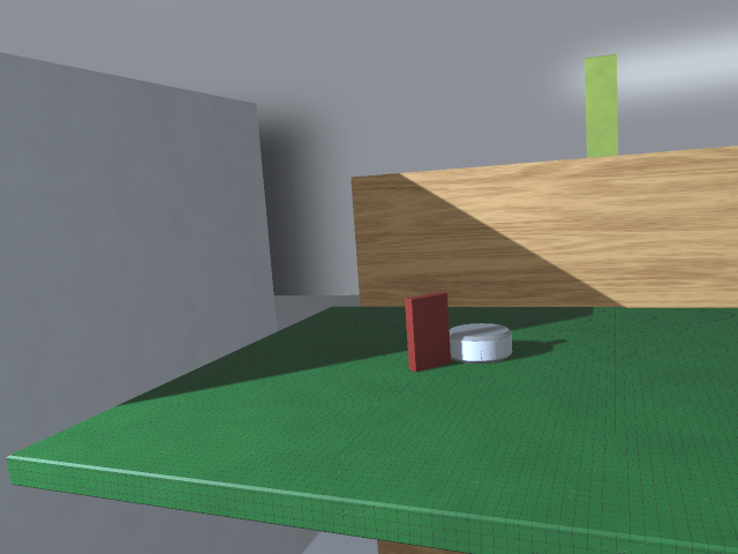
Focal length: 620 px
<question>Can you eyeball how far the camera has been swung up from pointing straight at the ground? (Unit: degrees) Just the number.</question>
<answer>82</answer>
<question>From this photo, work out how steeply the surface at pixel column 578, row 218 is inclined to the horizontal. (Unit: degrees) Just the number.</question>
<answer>90</answer>
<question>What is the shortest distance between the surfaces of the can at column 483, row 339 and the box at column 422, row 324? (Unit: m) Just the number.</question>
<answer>0.007</answer>
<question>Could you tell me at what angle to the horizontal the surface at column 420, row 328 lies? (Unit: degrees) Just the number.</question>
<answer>90</answer>
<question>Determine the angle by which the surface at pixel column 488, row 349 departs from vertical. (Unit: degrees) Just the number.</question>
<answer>0</answer>
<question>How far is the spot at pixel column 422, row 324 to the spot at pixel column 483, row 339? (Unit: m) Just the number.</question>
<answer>0.081</answer>
